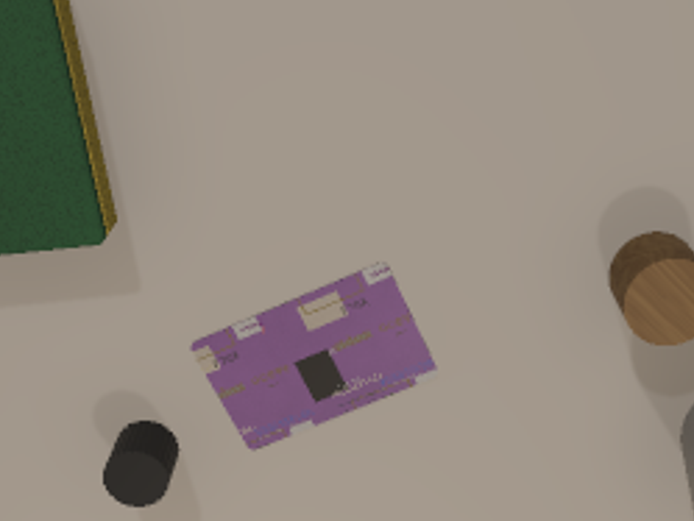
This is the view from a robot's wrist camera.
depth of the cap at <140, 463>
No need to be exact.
Around 44cm

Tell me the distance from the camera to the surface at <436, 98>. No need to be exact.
Around 41cm

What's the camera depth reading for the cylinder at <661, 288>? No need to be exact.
Around 40cm

